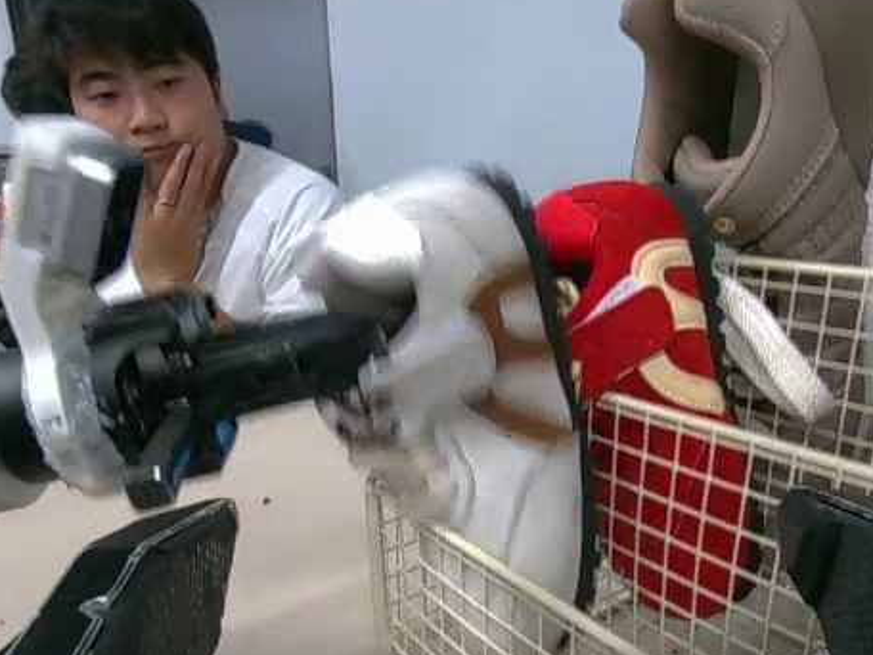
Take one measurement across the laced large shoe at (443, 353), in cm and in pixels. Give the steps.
Actual size ~ 12.3 cm
Endpoints: (408, 180), (484, 551)
Size in pixels = sqrt((484 - 408)**2 + (551 - 180)**2) = 379 px
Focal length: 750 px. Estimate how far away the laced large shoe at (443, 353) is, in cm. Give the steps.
Depth = focal length * actual size / size in pixels = 750 * 12.3 / 379 = 24.3 cm
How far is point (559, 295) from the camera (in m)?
0.268
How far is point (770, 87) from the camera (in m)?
0.251
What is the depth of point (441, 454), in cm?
25.0
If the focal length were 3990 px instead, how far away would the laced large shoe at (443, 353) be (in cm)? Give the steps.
Depth = focal length * actual size / size in pixels = 3990 * 12.3 / 379 = 129.5 cm
